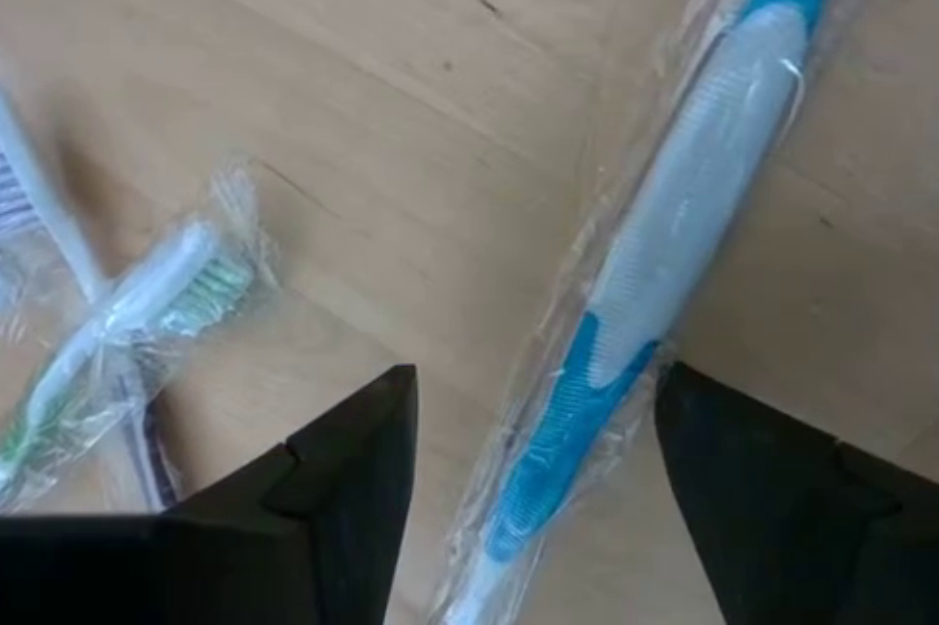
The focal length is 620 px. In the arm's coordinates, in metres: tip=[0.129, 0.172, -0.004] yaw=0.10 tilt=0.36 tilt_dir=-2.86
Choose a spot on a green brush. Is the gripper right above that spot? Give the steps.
Green brush: at (95, 335)
Spot straight below the gripper: (541, 373)
Gap right in the image ~ -0.098 m
Gap up in the image ~ -0.005 m (measured parallel to the ground, though from here the point appears above the landing spot)
Image right, in the arm's axes = (cos(yaw), sin(yaw)) = (cos(0.10), sin(0.10)) = (0.995, 0.100)
Image up, in the arm's axes = (-sin(yaw), cos(yaw)) = (-0.100, 0.995)
Move = gap right * image right + gap up * image up = -0.098 * (0.995, 0.100) + (-0.005) * (-0.100, 0.995) = (-0.097, -0.015) m
Goal = tip + move = (0.129, 0.172) + (-0.097, -0.015) = (0.032, 0.157) m
Distance to move = sqrt((-0.097)**2 + (-0.015)**2) = 0.098 m
Lined up (within 0.02 m)? 0.098 >= 0.02, so no
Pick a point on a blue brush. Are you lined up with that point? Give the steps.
Blue brush: at (664, 299)
Spot straight below the gripper: (541, 373)
Gap right in the image ~ 0.020 m
Gap up in the image ~ 0.019 m
Image right, in the arm's axes = (cos(yaw), sin(yaw)) = (cos(0.10), sin(0.10)) = (0.995, 0.100)
Image up, in the arm's axes = (-sin(yaw), cos(yaw)) = (-0.100, 0.995)
Move = gap right * image right + gap up * image up = 0.020 * (0.995, 0.100) + 0.019 * (-0.100, 0.995) = (0.018, 0.021) m
Goal = tip + move = (0.129, 0.172) + (0.018, 0.021) = (0.147, 0.193) m
Distance to move = sqrt(0.018**2 + 0.021**2) = 0.028 m
Lined up (within 0.02 m)? 0.028 >= 0.02, so no
